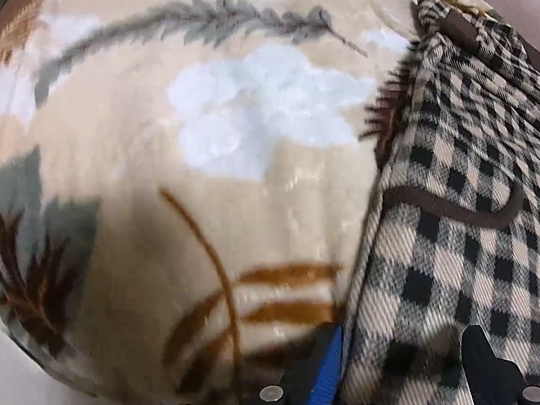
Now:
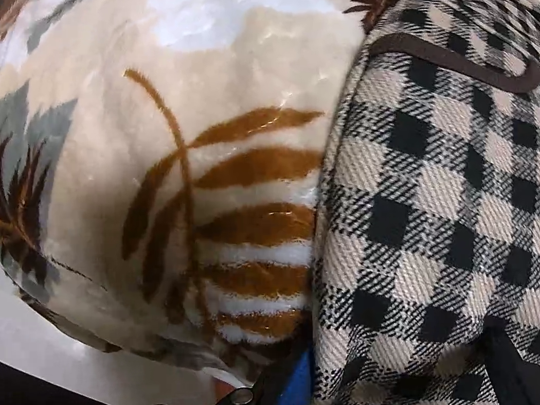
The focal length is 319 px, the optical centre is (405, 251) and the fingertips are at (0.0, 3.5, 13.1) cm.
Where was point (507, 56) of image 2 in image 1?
[495, 184]
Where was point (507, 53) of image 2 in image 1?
[496, 179]
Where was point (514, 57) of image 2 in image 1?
[501, 184]
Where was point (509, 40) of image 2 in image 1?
[498, 164]
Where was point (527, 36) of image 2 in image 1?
[513, 151]
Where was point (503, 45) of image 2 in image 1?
[493, 170]
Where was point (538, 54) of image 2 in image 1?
[521, 172]
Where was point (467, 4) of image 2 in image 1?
[464, 123]
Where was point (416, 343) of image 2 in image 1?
out of view
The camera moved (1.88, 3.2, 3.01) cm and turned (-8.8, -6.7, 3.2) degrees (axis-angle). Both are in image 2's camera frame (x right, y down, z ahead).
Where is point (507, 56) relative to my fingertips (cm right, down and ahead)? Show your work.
Same point in image 1: (495, 184)
Lens distortion: too large to triangulate
Depth ~ 14.2 cm
Right of the camera ~ 5.5 cm
Down from the camera ~ -10.5 cm
Offset = (right, down, depth) - fingertips = (5.5, -10.5, 14.2) - (0.0, 3.5, 13.1) = (5.5, -14.0, 1.1) cm
Would the fingertips close on that exact spot? no
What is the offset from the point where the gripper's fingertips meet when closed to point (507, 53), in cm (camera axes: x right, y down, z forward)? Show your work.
Same point in image 1: (496, 179)
Lens distortion: too large to triangulate
Depth ~ 14.3 cm
Right of the camera ~ 5.6 cm
Down from the camera ~ -10.8 cm
Offset = (right, down, depth) - fingertips = (5.6, -10.8, 14.3) - (0.0, 3.5, 13.1) = (5.6, -14.3, 1.2) cm
Would the fingertips close on that exact spot? no
